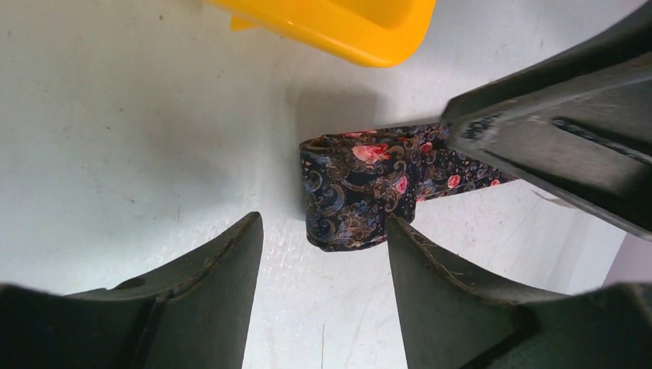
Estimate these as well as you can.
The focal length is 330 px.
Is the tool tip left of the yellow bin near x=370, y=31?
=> Yes
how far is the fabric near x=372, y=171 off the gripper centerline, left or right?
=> About 2.3 centimetres to the right, I think.
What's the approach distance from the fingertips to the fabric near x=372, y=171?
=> That'd be 2.2 centimetres.
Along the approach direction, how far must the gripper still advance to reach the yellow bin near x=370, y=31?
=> I'd say 1.8 centimetres.
